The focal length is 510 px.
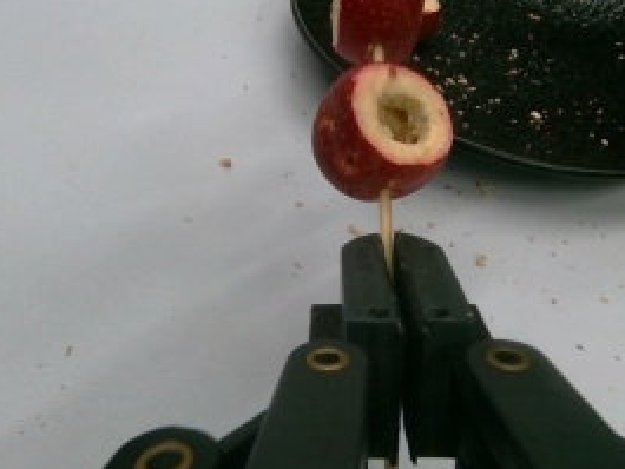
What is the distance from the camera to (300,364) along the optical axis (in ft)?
0.230

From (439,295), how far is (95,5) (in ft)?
0.789

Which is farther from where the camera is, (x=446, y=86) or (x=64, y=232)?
(x=446, y=86)

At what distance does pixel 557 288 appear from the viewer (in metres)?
0.168

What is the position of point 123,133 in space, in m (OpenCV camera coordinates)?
(-0.070, -0.038, 0.196)

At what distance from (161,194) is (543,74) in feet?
0.596

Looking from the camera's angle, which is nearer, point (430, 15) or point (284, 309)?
point (284, 309)

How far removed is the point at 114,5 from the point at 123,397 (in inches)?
7.76

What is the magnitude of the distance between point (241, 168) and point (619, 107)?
0.168 meters

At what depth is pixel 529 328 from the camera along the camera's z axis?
0.514ft

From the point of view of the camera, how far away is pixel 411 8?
0.334ft

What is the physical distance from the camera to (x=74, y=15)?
24.2 centimetres

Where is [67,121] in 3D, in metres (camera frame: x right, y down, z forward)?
(-0.092, -0.042, 0.196)

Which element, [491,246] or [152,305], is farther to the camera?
[491,246]

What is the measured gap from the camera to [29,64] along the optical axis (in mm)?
216

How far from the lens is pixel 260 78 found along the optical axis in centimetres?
22.6

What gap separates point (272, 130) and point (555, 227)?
11.4 centimetres

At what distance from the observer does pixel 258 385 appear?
0.138 metres

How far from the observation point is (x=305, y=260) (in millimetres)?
166

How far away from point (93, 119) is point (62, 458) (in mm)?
126

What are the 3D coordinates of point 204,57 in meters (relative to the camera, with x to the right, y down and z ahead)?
(-0.048, -0.078, 0.232)

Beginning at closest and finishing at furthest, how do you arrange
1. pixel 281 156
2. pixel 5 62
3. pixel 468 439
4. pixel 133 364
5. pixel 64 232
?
1. pixel 468 439
2. pixel 133 364
3. pixel 64 232
4. pixel 281 156
5. pixel 5 62

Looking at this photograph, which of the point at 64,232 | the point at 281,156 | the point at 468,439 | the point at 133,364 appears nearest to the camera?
the point at 468,439
